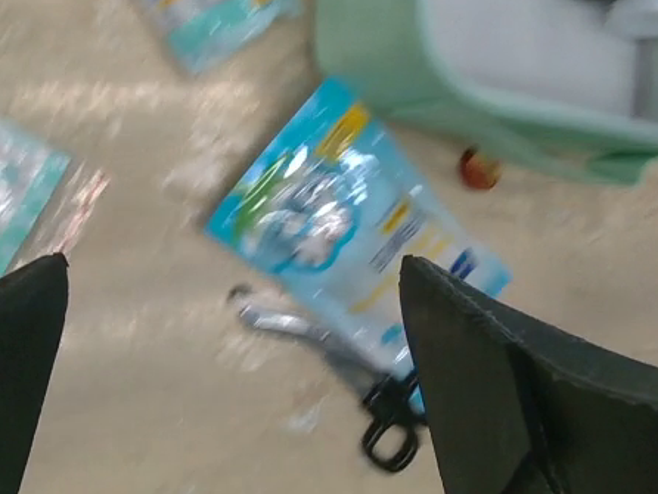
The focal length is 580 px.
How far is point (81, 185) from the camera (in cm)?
24.7
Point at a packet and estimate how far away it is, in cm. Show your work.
Pixel: (331, 207)
Endpoints: (306, 308), (421, 175)
Apparent size = √((421 - 306)² + (308 - 175)²) = 176 px
True size ≈ 9.0 cm
Distance = focal length · true size / apparent size = 580 · 9.0 / 176 = 29.7 cm
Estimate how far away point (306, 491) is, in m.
0.294
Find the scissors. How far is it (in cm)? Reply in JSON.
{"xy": [387, 394], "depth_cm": 30.9}
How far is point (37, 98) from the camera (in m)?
0.240
